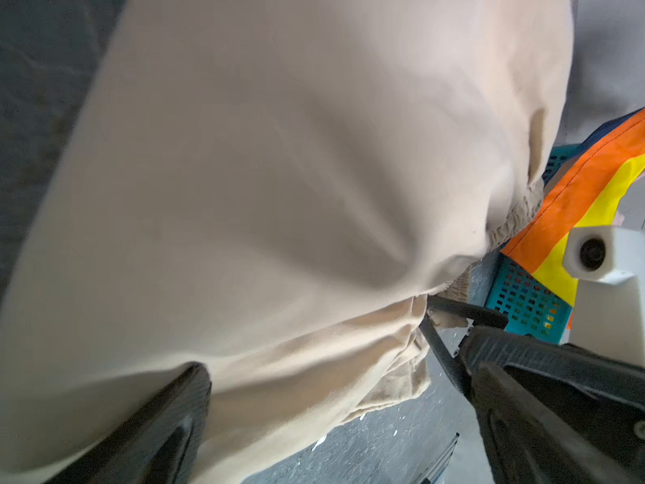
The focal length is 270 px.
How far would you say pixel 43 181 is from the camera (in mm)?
67

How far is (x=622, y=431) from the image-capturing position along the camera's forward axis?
9.5cm

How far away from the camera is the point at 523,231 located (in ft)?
1.182

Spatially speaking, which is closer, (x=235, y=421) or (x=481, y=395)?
(x=481, y=395)

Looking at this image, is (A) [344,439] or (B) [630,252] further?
(A) [344,439]

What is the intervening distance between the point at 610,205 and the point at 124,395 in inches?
19.36

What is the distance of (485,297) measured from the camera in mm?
429

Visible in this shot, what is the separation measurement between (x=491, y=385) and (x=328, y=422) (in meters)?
0.090

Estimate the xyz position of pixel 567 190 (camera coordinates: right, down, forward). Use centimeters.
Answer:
(32.6, -6.4, 33.4)

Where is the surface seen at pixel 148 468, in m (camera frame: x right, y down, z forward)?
(-0.043, 0.053, 0.074)

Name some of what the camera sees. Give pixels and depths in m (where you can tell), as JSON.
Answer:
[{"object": "beige shorts", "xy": [270, 189]}, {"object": "teal basket", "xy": [526, 302], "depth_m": 0.396}]

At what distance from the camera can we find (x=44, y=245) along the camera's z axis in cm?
6.9

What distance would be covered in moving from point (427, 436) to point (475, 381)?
0.438 metres

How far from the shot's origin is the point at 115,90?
0.068 meters

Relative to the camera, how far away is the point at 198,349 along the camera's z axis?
8.9 cm

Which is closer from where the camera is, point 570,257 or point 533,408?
point 533,408

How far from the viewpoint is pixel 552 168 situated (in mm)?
385

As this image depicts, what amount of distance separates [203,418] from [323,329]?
0.052 meters
